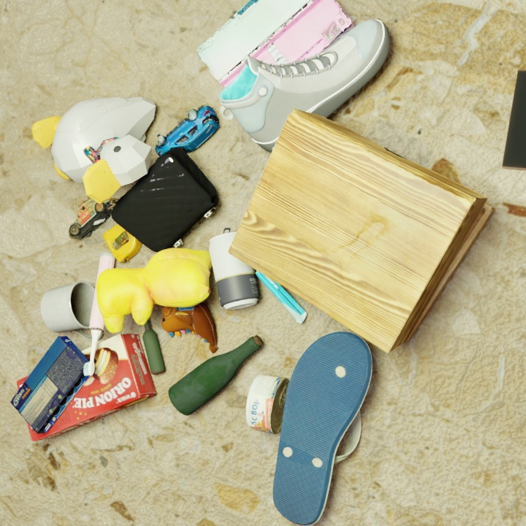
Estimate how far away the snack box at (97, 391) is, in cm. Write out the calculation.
Edges: (29, 426), (152, 376)
Physical size ≈ 23.0 cm
Apparent size = √((152 - 29)² + (426 - 376)²) = 133 px
Focal length ≈ 670 px
Depth = focal length · physical size / apparent size = 670 · 23.0 / 133 = 115.9 cm
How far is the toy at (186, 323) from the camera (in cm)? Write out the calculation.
Edges: (162, 327), (215, 327)
Physical size ≈ 8.8 cm
Apparent size = 215 - 162 = 53 px
Depth = focal length · physical size / apparent size = 670 · 8.8 / 53 = 111.2 cm
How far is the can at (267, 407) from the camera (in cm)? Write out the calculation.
Edges: (270, 375), (261, 431)
Physical size ≈ 8.5 cm
Apparent size = √((270 - 261)² + (431 - 375)²) = 57 px
Depth = focal length · physical size / apparent size = 670 · 8.5 / 57 = 99.9 cm
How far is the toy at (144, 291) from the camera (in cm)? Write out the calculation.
Edges: (97, 305), (210, 266)
Physical size ≈ 19.2 cm
Apparent size = √((210 - 97)² + (305 - 266)²) = 120 px
Depth = focal length · physical size / apparent size = 670 · 19.2 / 120 = 107.2 cm
